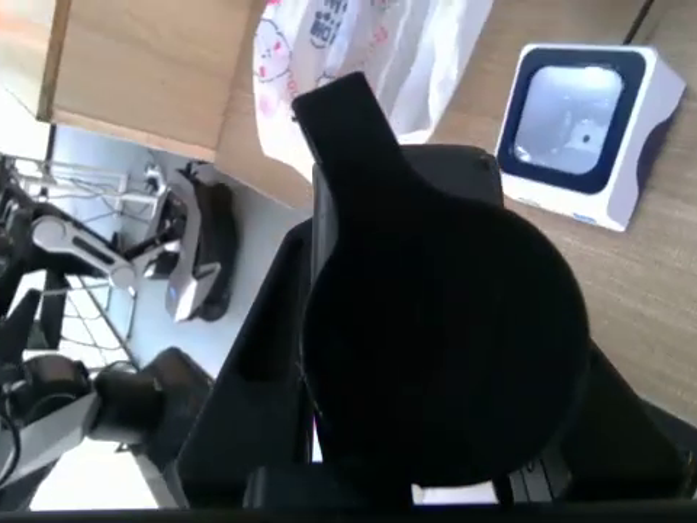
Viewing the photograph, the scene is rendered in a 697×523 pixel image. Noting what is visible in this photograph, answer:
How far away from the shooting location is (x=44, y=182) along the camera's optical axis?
2424 mm

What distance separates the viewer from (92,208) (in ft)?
9.703

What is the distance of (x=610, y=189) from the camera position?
302 mm

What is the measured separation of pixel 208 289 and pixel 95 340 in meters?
1.564

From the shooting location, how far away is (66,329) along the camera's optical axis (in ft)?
10.400

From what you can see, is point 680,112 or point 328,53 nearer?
point 680,112

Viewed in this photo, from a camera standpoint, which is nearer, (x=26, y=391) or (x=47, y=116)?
(x=26, y=391)

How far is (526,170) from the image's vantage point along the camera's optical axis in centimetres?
34.4

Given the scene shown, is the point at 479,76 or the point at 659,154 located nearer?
the point at 659,154

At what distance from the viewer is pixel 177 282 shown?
208.1 centimetres

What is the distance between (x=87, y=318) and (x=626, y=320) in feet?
11.731

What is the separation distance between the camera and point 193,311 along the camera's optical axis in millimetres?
2110

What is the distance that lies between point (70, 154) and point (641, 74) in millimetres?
4395

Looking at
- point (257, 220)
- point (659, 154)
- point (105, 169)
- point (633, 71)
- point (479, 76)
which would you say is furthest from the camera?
point (105, 169)

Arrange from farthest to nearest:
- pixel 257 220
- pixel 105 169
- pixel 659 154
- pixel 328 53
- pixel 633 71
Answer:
pixel 105 169 > pixel 257 220 > pixel 328 53 > pixel 659 154 > pixel 633 71

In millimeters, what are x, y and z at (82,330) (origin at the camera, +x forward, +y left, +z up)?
(3192, 1802, -466)

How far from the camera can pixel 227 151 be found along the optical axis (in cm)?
79.2

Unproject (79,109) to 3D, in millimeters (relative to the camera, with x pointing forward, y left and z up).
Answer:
(679, 389, 220)

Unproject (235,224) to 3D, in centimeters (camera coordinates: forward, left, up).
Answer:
(216.2, 51.3, 17.1)

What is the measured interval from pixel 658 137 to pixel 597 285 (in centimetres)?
11.3

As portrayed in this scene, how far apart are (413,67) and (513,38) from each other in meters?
0.109

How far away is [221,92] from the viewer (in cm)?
79.3

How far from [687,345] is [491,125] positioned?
239mm
